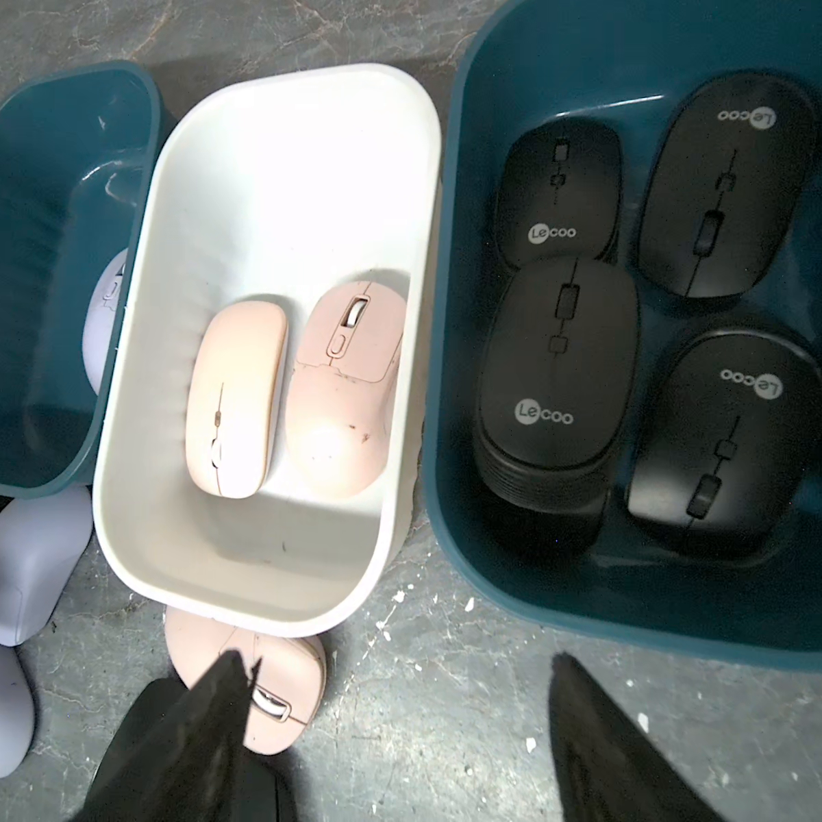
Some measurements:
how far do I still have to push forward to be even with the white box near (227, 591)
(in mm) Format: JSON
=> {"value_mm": 97}
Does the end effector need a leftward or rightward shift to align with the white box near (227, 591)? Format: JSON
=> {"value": "left"}
